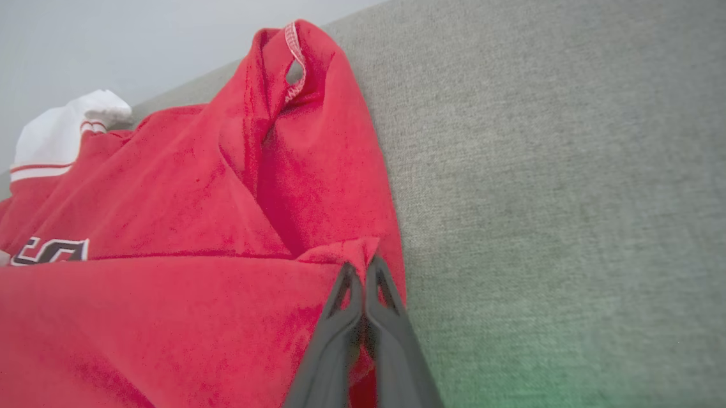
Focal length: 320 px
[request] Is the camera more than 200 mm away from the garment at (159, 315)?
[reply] No.
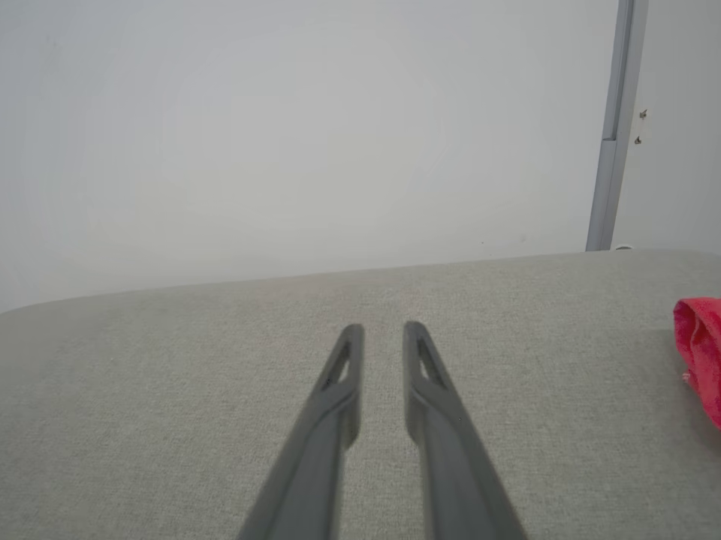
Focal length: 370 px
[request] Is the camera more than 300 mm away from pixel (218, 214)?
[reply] Yes.
